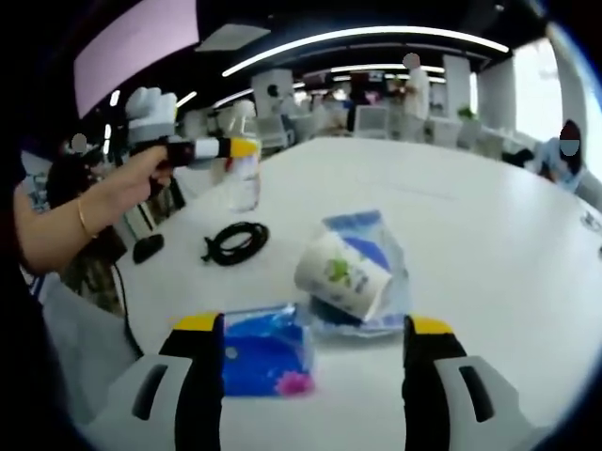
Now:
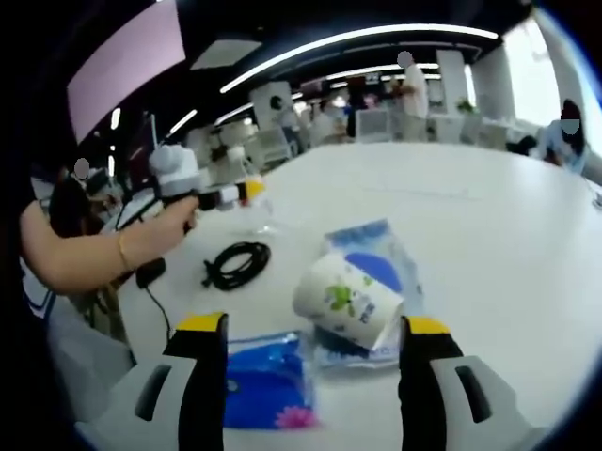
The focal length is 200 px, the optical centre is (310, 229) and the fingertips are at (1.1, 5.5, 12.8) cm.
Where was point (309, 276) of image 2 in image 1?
[310, 251]
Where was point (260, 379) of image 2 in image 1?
[259, 345]
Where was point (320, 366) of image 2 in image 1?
[317, 333]
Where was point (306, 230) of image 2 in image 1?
[303, 215]
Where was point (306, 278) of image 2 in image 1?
[307, 252]
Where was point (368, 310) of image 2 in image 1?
[362, 281]
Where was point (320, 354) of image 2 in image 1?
[317, 323]
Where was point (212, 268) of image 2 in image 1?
[212, 244]
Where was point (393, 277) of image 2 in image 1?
[382, 260]
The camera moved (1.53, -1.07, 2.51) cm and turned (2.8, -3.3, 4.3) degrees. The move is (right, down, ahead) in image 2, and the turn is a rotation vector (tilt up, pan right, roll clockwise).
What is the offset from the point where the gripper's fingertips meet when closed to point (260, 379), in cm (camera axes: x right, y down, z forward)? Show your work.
Match in image 1: (259, 345)
Lens distortion: too large to triangulate
Estimated depth ≈ 13.8 cm
Right of the camera ≈ -4.6 cm
Down from the camera ≈ 13.5 cm
From the fingertips = (right, down, depth) - fingertips = (-4.6, 13.5, 13.8) - (1.1, 5.5, 12.8) = (-5.7, 8.0, 1.0) cm
If I closed now, would that point be between the fingertips? no
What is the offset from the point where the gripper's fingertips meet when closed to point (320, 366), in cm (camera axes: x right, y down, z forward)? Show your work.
Match in image 1: (317, 333)
Lens distortion: too large to triangulate
Estimated depth ≈ 14.9 cm
Right of the camera ≈ 0.9 cm
Down from the camera ≈ 12.4 cm
From the fingertips = (right, down, depth) - fingertips = (0.9, 12.4, 14.9) - (1.1, 5.5, 12.8) = (-0.2, 6.9, 2.1) cm
If I closed now, would that point be between the fingertips? no
